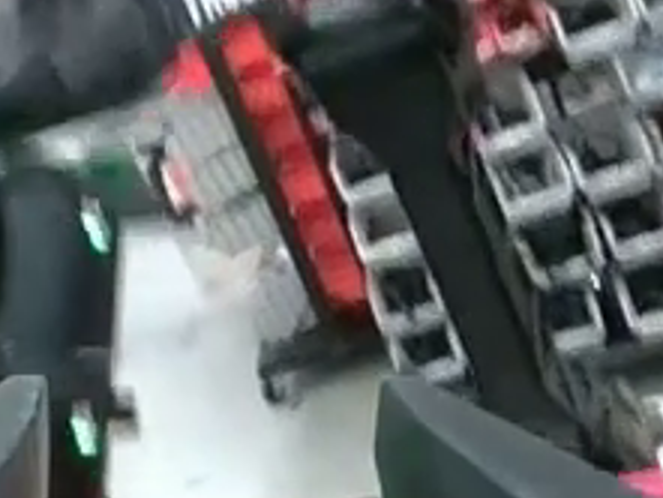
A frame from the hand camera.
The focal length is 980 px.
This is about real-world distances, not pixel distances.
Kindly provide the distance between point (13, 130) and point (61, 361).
Approximately 6.4 cm
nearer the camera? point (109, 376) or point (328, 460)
Point (109, 376)
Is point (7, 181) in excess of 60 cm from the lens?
No
